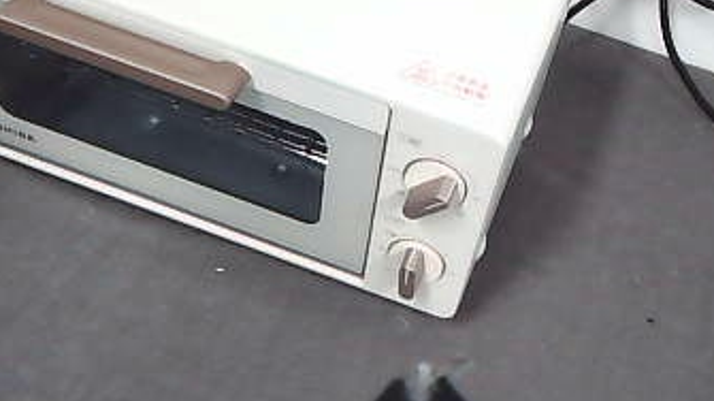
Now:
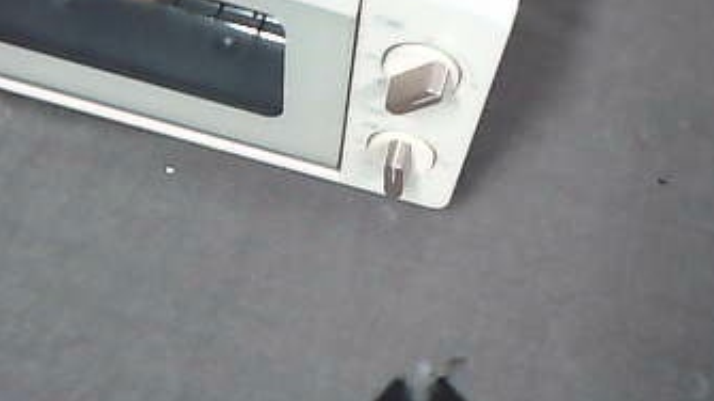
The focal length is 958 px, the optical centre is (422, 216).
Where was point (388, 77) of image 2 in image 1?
[407, 188]
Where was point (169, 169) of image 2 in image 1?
[219, 268]
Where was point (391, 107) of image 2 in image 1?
[406, 213]
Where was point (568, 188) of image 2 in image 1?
[564, 318]
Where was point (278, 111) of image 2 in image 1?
[315, 220]
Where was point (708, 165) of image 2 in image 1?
[694, 310]
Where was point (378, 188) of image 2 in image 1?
[394, 293]
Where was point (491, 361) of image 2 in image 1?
out of view
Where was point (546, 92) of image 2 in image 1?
[552, 236]
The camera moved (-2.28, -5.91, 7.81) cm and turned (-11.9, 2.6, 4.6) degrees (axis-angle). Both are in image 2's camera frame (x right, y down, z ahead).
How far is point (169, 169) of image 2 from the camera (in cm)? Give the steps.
Same point in image 1: (219, 268)
Lens distortion: small
Without the rotation = (219, 268) rotated by (11.9, -2.6, -4.6) degrees = (168, 86)
Shift in y = 86 - 169 = -83 px
Pixels from centre = 86 - 216 = -130 px
Depth = (focal length · move down - pixels from centre · move ahead) / shift = (958 · (-5.91) - (-130) · 7.81) / (-83) = (-5661.78 - (-1015.3)) / (-83) = -4646.48 / (-83) = 56.0 cm
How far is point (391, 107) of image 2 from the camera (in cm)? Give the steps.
Same point in image 1: (406, 213)
Lens distortion: small
Without the rotation = (406, 213) rotated by (11.9, -2.6, -4.6) degrees = (353, 14)
Shift in y = 14 - 107 = -93 px
Pixels from centre = 14 - 216 = -202 px
Depth = (focal length · move down - pixels from centre · move ahead) / shift = (958 · (-5.91) - (-202) · 7.81) / (-93) = (-5661.78 - (-1577.62)) / (-93) = -4084.16 / (-93) = 43.9 cm
